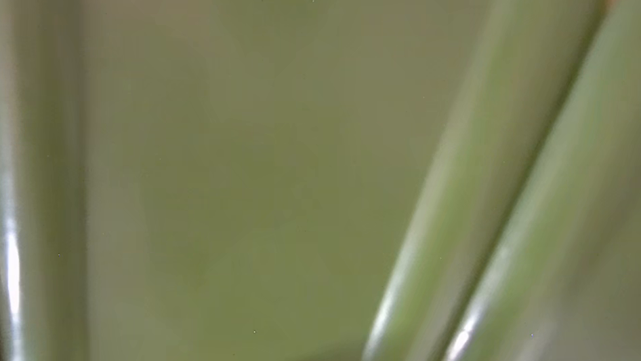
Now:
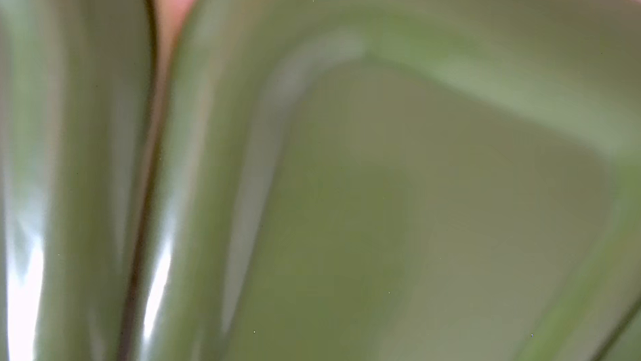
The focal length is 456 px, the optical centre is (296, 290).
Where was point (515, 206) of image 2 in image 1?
out of view
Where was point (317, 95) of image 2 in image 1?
out of view
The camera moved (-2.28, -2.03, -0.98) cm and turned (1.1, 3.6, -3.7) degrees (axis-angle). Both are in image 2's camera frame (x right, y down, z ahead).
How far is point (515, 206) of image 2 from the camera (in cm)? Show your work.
Match in image 1: out of view, so can't triangulate
Depth by eye ~ 6.3 cm
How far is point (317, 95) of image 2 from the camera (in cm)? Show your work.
Match in image 1: out of view, so can't triangulate
Depth by eye ~ 5.7 cm
